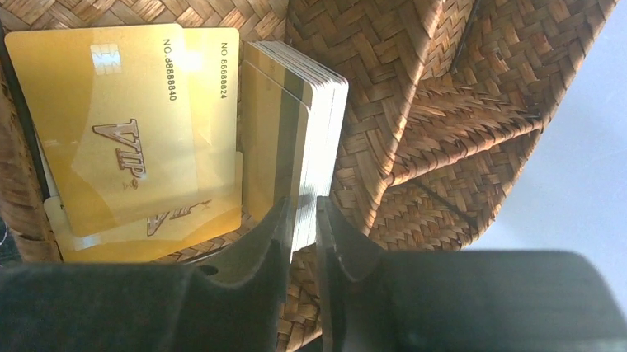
Quick one: depth of the gold card at pixel (102, 75)? Use cm. Use a full sentence. The camera is 12 cm from the gold card at pixel (102, 75).
By how much, and which way, is the gold card at pixel (102, 75) off to the side of the gripper? Use cm. Tell me briefly. 6 cm to the left, roughly.
How far past the fingertips, in the pointing direction, is the woven basket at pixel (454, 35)? Use cm. Tell me briefly. It's 14 cm.
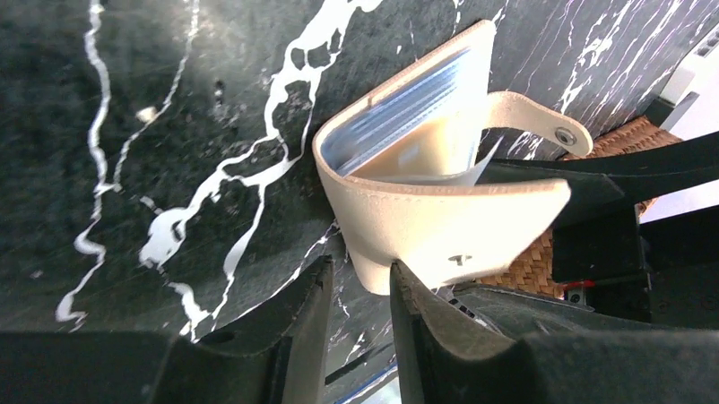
Quick one: depth of the card holder at pixel (437, 223)? Use cm. Use a full sentence. The camera is 13 cm from the card holder at pixel (437, 223).
By how much, and which way, is the woven basket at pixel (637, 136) off to the side of the gripper? Use cm. Tell me briefly. 30 cm to the right, roughly.
How far past the fingertips, in the pointing direction, is the woven basket? Use cm. Tell me briefly. It's 26 cm.
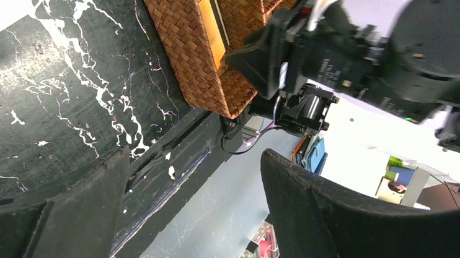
Quick one: depth of the brown woven basket at pixel (218, 90)? Use cm. Use a full sentence. The camera is 32 cm from the brown woven basket at pixel (218, 90).
By how much, and which way, is the brown woven basket at pixel (218, 90) off to the side of the gripper? Use cm. Tell me briefly. 3 cm to the right, roughly.
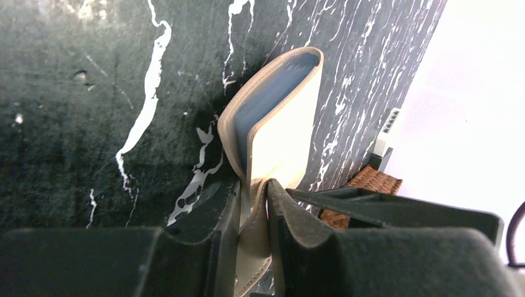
Quick one: depth of the woven basket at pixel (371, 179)? Use cm. Tell me briefly. The camera is 52 cm from the woven basket.
By how much, and which way, is the woven basket off to the side of the gripper? Use cm. Tell me briefly. 22 cm to the right, roughly.
